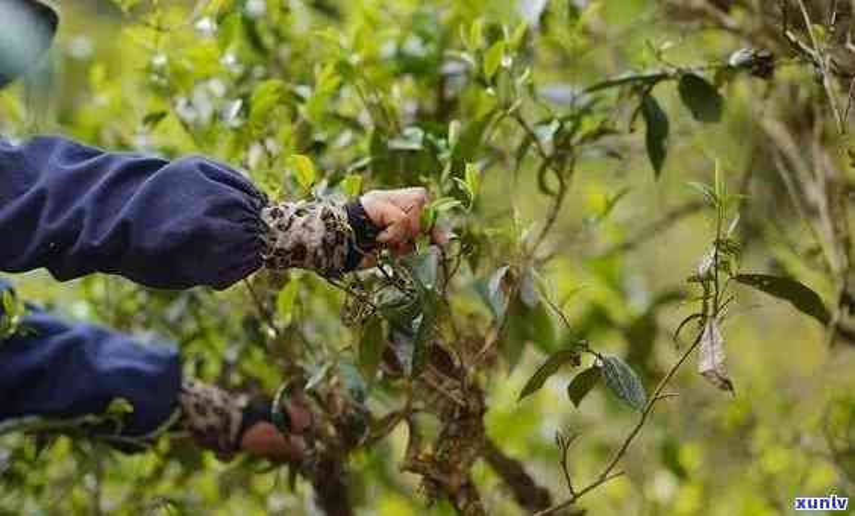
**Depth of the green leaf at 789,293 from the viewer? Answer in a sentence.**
I'd estimate 7 feet.

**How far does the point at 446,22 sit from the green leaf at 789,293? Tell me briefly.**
~3 feet

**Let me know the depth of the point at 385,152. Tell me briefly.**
8 feet.

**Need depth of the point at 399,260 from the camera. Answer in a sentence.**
The point at 399,260 sits about 6 feet away.

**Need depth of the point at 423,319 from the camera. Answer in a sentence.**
That's 6 feet.

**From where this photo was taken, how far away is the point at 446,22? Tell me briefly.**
About 9 feet.

